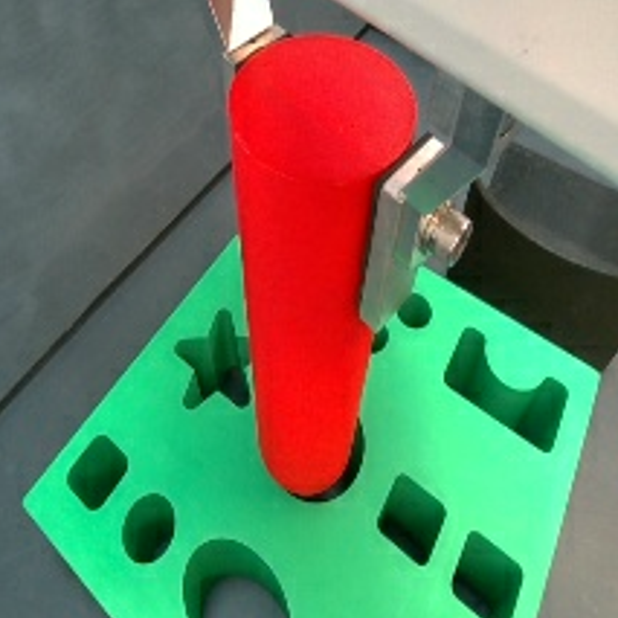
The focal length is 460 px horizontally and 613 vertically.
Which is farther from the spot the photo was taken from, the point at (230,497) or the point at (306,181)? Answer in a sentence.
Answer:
The point at (230,497) is deeper.
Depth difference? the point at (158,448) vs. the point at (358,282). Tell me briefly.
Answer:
Roughly 10 cm.
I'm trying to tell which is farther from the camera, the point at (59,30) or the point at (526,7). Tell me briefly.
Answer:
the point at (59,30)
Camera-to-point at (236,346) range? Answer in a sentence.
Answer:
It's 30 cm away.
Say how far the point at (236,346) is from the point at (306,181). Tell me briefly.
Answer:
About 21 cm apart.
